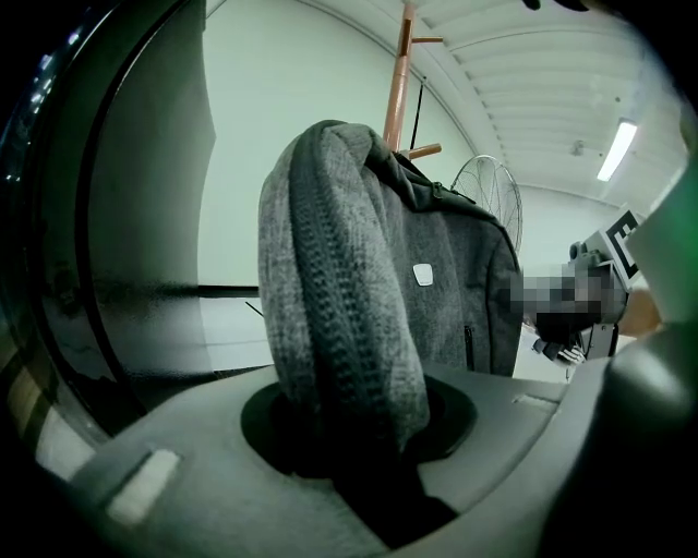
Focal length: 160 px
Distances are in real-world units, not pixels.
d(pixel (253, 172), pixel (240, 179)): 73 millimetres.
pixel (254, 307) depth: 853 millimetres.
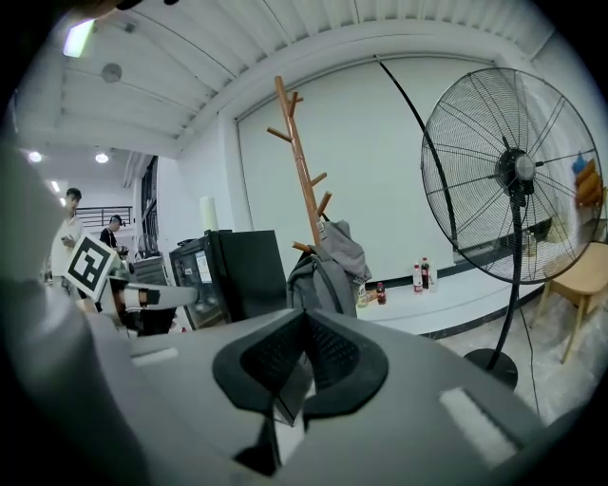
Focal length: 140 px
d(pixel (317, 196), pixel (389, 136)): 767 millimetres.
pixel (389, 136) depth: 882 millimetres.
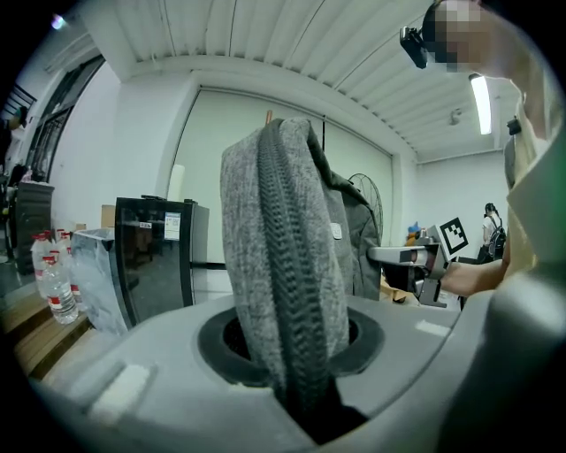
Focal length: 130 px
d(pixel (405, 231), pixel (186, 146)): 3783 millimetres.
pixel (179, 241) depth: 454 millimetres.
